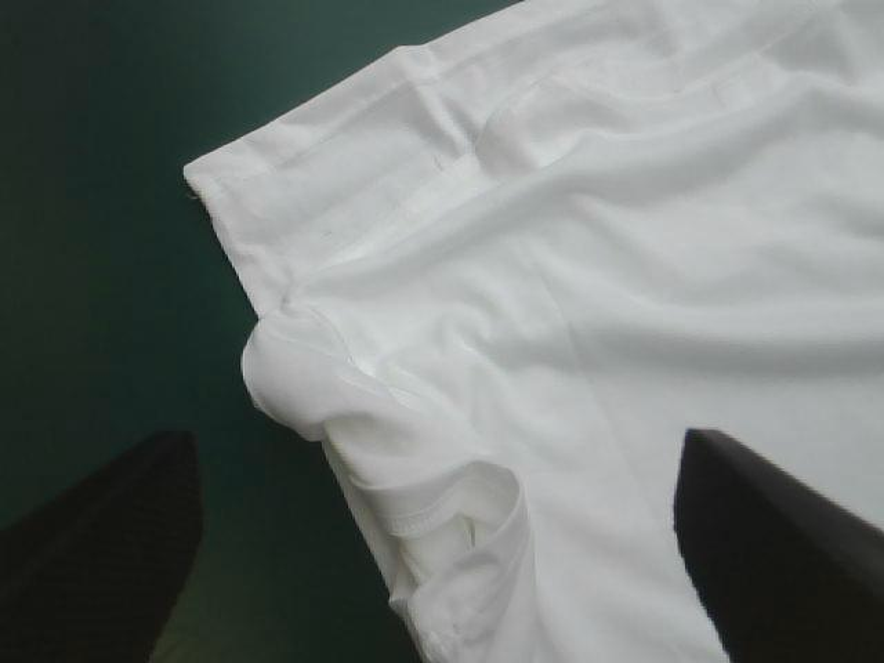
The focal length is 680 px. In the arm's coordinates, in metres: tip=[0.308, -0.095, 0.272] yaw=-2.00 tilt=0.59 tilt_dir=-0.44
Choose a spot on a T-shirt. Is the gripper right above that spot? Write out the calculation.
T-shirt: at (622, 249)
Going straight down, the gripper lands at: (441, 465)
Error right in the image ≈ 0.092 m
Error up in the image ≈ 0.100 m
Image right, in the arm's axes = (cos(yaw), sin(yaw)) = (cos(-2.00), sin(-2.00)) = (-0.416, -0.909)
Image up, in the arm's axes = (-sin(yaw), cos(yaw)) = (0.909, -0.416)
Move = error right * image right + error up * image up = 0.092 * (-0.416, -0.909) + 0.100 * (0.909, -0.416) = (0.053, -0.125) m
Goal = tip + move = (0.308, -0.095) + (0.053, -0.125) = (0.361, -0.220) m
Length of the move = sqrt(0.053^2 + (-0.125)^2) = 0.136 m
Lined up (within 0.02 m)? 0.136 >= 0.02, so no
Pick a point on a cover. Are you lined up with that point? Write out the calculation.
Cover: at (401, 249)
Going straight down, the gripper lands at: (441, 465)
Error right in the image ≈ -0.017 m
Error up in the image ≈ 0.103 m
Image right, in the arm's axes = (cos(yaw), sin(yaw)) = (cos(-2.00), sin(-2.00)) = (-0.416, -0.909)
Image up, in the arm's axes = (-sin(yaw), cos(yaw)) = (0.909, -0.416)
Move = error right * image right + error up * image up = -0.017 * (-0.416, -0.909) + 0.103 * (0.909, -0.416) = (0.101, -0.027) m
Goal = tip + move = (0.308, -0.095) + (0.101, -0.027) = (0.409, -0.122) m
Length of the move = sqrt(0.101^2 + (-0.027)^2) = 0.105 m
Lined up (within 0.02 m)? 0.105 >= 0.02, so no
